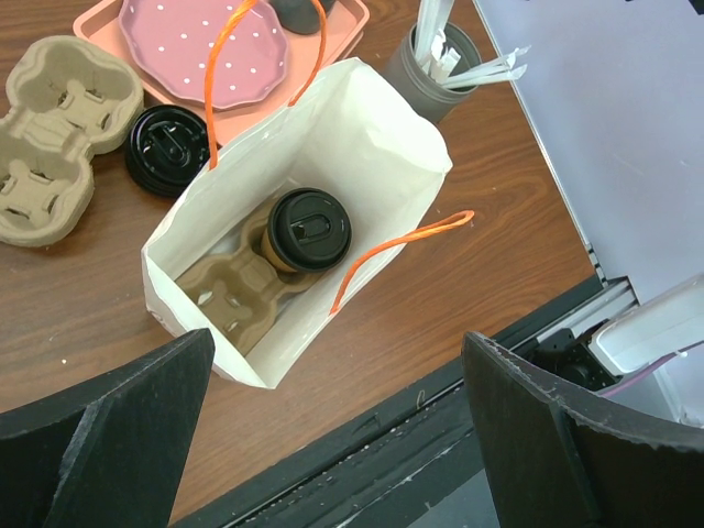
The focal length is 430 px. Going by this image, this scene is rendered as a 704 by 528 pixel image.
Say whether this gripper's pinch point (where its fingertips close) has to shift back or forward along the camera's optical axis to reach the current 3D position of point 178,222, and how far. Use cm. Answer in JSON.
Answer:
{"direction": "forward", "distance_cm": 12.7}

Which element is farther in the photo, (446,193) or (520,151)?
(520,151)

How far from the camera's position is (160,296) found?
9.20 inches

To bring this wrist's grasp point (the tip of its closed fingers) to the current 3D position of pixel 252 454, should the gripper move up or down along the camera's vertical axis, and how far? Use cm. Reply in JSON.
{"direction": "down", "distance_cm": 18.5}

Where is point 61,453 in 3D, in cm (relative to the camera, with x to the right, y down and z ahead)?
(-5.0, 3.1, 7.1)

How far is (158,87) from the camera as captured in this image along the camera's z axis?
1.626 feet

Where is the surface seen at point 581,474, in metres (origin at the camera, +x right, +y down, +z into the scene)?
(0.037, 0.035, 0.071)

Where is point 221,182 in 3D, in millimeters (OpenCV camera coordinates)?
(-98, -61, 305)

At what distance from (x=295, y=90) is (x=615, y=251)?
650 mm

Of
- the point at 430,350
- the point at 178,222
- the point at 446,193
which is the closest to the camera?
the point at 178,222

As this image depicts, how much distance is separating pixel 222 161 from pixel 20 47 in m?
0.39

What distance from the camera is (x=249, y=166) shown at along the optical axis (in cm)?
33.6

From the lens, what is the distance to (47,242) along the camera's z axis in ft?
1.31

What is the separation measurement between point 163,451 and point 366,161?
0.32 metres

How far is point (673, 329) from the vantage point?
45.2 centimetres

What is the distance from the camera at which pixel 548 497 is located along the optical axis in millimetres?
83

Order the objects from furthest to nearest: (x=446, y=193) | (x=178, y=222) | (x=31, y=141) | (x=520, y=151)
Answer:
1. (x=520, y=151)
2. (x=446, y=193)
3. (x=31, y=141)
4. (x=178, y=222)

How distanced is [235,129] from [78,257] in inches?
9.14

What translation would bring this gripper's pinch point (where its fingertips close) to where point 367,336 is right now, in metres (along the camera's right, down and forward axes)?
(0.020, 0.066, 0.418)

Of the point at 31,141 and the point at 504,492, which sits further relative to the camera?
the point at 31,141

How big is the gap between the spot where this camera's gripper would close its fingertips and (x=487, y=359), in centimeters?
5.3

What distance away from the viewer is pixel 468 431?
59.4cm

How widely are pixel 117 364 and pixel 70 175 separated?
198 millimetres

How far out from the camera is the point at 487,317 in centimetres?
65.6

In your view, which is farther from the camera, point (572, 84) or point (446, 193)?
point (572, 84)

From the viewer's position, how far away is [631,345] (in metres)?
0.49

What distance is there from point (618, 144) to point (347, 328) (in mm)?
581
